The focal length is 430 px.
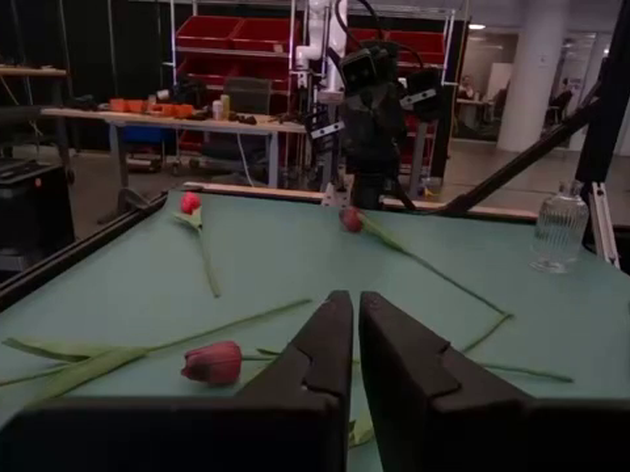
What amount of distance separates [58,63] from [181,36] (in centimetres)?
123.0

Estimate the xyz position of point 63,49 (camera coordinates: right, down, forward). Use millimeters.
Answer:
(-2444, -1820, 4144)

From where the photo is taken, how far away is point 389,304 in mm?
95

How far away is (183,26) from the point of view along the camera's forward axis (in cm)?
422.1

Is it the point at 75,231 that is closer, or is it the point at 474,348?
the point at 474,348

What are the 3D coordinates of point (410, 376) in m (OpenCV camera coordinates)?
(0.015, 0.022, 0.065)

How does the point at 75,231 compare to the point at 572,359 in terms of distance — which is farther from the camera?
the point at 75,231

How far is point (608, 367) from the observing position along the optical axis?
1.282 ft

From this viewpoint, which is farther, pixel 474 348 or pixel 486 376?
pixel 474 348

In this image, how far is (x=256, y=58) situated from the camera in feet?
13.38

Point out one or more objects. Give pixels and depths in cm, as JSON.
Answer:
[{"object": "maroon tulip", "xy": [214, 363], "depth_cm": 32.9}]

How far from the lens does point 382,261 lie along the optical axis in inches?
22.98

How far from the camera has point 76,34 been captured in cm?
413.0

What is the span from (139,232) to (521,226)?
640mm

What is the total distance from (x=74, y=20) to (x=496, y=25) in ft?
14.87

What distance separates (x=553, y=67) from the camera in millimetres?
4790

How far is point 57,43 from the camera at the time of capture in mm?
4123

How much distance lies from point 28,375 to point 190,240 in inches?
11.97
